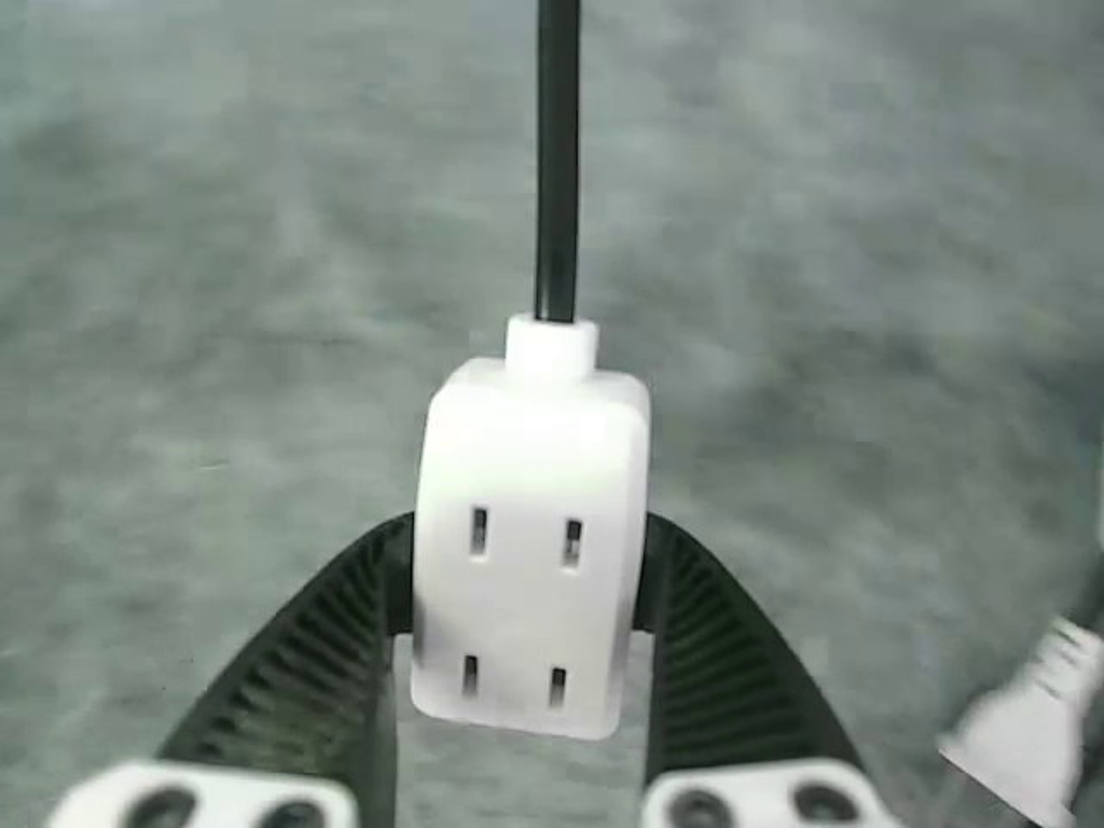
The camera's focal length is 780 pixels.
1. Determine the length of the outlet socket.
0.058 meters, roughly.
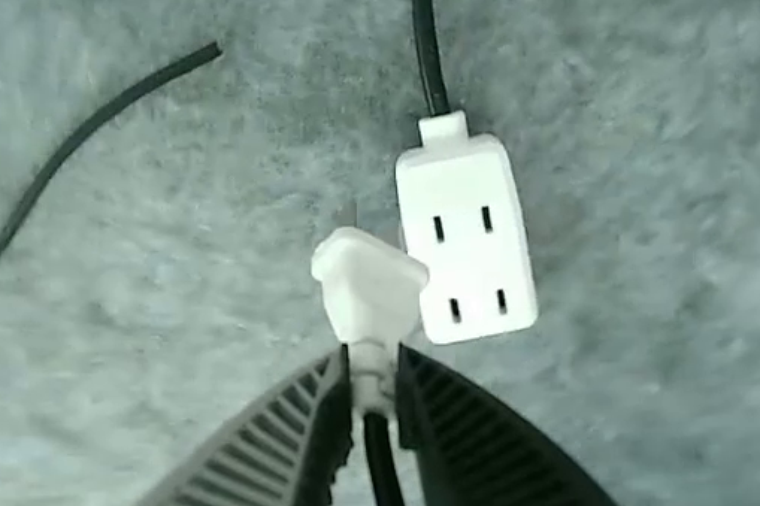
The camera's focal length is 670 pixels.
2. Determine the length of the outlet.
0.057 meters, roughly.
